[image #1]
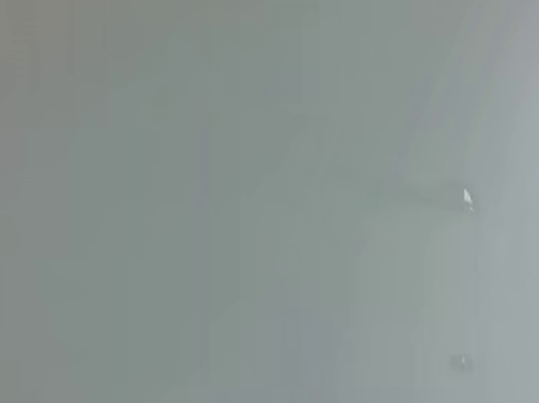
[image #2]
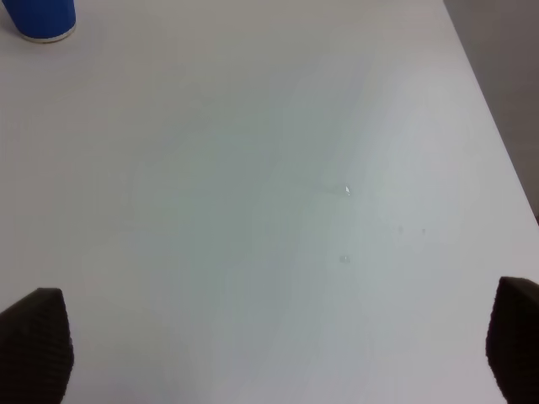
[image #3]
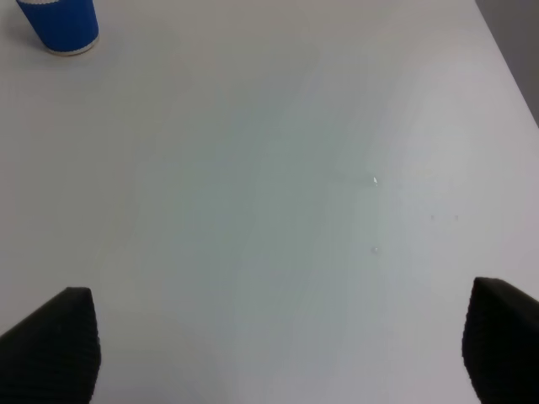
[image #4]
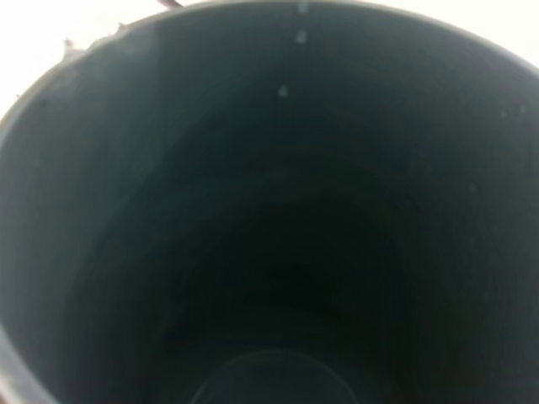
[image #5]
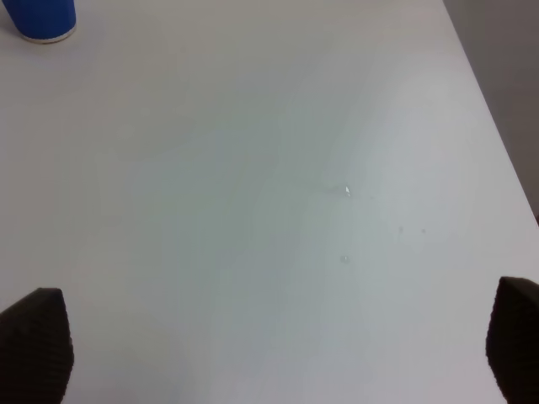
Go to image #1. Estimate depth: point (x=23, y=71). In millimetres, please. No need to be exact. 445
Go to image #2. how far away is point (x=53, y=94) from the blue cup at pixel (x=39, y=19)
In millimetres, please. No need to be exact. 76
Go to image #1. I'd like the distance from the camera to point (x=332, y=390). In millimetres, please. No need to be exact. 369
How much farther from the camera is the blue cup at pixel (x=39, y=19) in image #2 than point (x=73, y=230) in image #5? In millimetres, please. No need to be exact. 99
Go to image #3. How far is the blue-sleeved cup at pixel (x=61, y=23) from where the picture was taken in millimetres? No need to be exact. 486
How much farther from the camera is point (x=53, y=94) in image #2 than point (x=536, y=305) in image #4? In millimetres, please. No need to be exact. 368
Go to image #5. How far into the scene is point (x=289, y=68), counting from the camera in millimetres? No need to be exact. 511
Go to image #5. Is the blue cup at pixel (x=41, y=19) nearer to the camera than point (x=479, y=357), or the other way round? point (x=479, y=357)
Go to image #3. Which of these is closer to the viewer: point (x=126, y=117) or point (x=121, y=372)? point (x=121, y=372)
